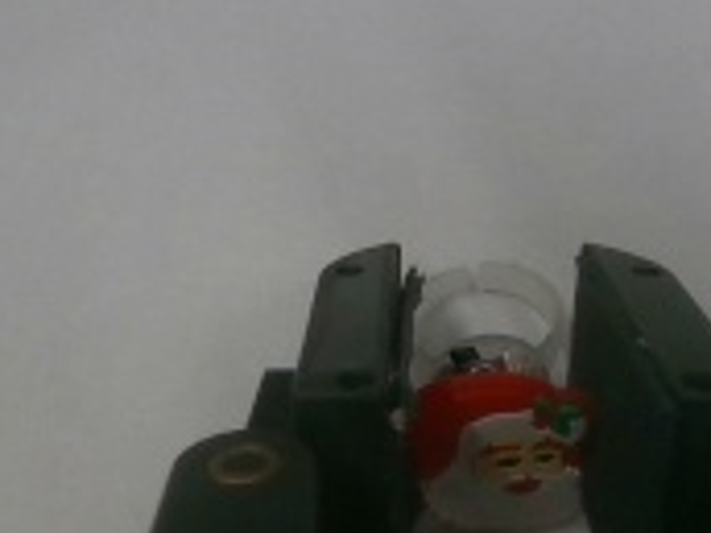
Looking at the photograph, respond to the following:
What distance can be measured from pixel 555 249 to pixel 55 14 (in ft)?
0.283

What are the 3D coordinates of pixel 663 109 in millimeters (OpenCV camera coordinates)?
(46, -23, 132)

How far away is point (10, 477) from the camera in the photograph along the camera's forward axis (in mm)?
110

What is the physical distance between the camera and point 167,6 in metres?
0.144

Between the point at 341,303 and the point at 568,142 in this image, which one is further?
the point at 568,142

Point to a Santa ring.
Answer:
[506,448]

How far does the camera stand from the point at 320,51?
5.47 inches

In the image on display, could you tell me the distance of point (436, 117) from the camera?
5.22 inches

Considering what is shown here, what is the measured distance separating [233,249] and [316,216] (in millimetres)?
12

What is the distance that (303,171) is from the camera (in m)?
0.129

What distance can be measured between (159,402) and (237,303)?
0.054 feet

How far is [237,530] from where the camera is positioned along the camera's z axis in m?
0.061

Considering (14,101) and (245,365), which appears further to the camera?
(14,101)

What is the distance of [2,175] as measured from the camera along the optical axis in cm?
13.0

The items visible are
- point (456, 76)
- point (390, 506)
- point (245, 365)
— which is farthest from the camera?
point (456, 76)

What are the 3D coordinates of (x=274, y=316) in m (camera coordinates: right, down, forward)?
(-0.010, 0.007, 0.119)

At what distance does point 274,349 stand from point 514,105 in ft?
0.169

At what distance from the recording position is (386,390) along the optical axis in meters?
0.073
